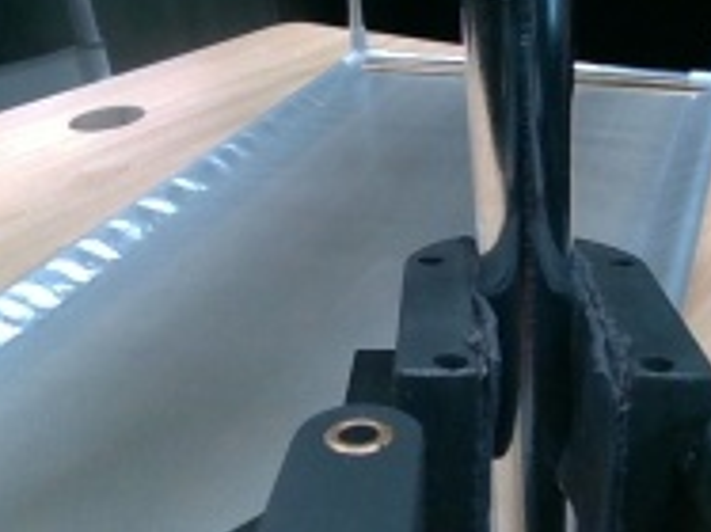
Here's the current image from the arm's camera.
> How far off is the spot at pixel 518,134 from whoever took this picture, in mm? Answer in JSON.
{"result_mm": 86}
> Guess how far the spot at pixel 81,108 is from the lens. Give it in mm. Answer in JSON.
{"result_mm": 615}
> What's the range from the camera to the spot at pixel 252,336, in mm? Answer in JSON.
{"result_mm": 328}
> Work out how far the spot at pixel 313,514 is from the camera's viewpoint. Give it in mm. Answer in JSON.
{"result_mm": 63}
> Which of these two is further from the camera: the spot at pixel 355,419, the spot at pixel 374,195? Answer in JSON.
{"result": "spot at pixel 374,195"}
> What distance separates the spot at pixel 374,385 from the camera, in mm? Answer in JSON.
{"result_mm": 89}
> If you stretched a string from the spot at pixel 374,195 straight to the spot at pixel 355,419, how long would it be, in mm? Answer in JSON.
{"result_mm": 358}
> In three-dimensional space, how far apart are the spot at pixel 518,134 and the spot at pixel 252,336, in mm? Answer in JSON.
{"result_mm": 252}
